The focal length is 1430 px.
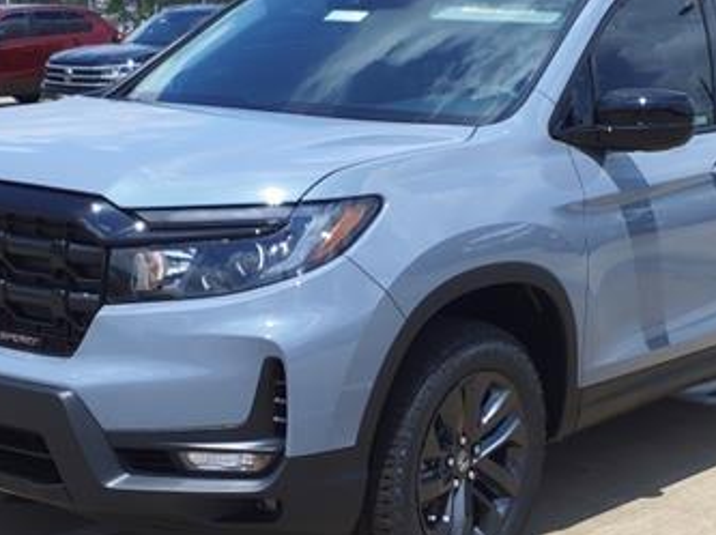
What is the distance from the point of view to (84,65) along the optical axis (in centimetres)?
1774

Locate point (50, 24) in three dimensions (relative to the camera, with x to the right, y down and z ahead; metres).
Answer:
(-4.78, -3.78, 22.70)

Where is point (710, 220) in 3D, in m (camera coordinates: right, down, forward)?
(1.21, -0.16, 4.89)

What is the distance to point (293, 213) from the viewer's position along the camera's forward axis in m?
3.59

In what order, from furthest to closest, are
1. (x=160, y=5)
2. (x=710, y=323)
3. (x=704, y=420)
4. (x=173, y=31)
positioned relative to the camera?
1. (x=160, y=5)
2. (x=173, y=31)
3. (x=704, y=420)
4. (x=710, y=323)

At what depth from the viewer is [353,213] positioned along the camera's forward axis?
367 cm

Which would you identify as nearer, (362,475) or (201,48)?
(362,475)

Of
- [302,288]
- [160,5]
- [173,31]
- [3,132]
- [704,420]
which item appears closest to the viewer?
[302,288]

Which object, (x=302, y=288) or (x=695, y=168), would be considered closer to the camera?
(x=302, y=288)

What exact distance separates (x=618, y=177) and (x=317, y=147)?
43.2 inches

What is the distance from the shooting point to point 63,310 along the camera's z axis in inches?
144

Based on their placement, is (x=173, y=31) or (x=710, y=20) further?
(x=173, y=31)

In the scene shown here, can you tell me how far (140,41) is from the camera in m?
18.1

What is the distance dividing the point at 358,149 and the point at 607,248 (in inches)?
38.4

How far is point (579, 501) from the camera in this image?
5009mm

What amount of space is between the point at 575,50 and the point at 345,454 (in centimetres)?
161

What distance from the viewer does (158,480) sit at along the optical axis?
3.58m

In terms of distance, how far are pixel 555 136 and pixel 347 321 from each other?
1.09 meters

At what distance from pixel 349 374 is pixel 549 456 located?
214cm

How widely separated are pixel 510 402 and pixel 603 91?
1093 millimetres

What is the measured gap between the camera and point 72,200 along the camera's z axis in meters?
3.63

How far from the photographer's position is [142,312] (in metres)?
3.54

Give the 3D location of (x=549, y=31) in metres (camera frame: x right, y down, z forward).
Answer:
(0.61, -0.75, 4.56)
